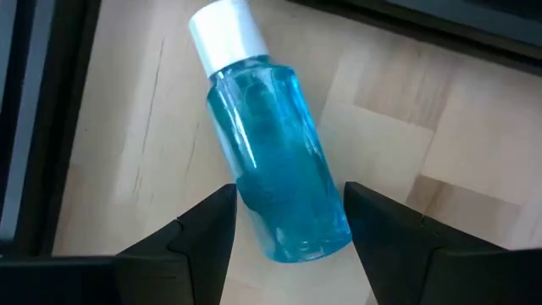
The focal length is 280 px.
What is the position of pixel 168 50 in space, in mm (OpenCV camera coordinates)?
(-39, -40, 108)

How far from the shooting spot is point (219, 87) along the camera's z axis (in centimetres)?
9.1

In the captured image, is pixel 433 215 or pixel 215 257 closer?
pixel 215 257

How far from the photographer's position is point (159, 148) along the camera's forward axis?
0.375 feet

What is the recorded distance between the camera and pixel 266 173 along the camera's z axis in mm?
90

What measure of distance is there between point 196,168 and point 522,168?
12.8 centimetres

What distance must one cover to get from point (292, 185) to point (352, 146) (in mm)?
34

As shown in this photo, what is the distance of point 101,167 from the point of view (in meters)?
0.118

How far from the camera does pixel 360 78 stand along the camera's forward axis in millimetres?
105

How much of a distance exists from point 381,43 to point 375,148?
0.040 meters

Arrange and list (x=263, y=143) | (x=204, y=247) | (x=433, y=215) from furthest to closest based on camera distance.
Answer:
(x=433, y=215)
(x=263, y=143)
(x=204, y=247)

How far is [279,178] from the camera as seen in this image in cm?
9.0

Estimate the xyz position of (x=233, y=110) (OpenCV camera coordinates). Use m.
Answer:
(-0.012, -0.013, 0.090)

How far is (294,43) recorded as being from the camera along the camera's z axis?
105 millimetres

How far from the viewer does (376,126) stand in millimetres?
107

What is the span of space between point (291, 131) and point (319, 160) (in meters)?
0.014

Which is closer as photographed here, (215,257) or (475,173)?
(215,257)

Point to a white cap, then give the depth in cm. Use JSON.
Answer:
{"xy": [227, 36], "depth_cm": 8.9}
